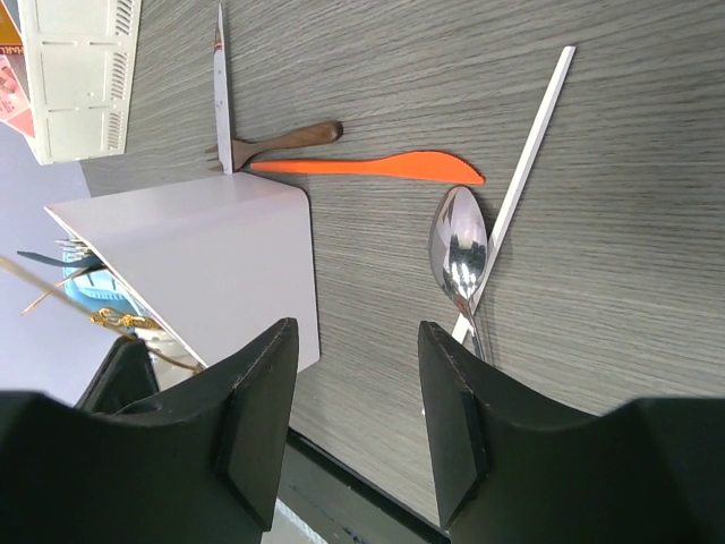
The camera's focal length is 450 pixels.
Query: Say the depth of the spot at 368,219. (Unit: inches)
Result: Roughly 10.4 inches from the viewpoint.
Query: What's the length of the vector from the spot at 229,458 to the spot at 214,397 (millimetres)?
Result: Just about 11 millimetres.
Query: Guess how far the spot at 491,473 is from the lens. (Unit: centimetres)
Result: Depth: 6.4 centimetres.
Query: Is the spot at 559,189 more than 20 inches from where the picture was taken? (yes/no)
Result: no
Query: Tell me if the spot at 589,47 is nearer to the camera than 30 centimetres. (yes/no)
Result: yes
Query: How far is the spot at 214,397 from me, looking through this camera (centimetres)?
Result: About 7.8 centimetres from the camera.
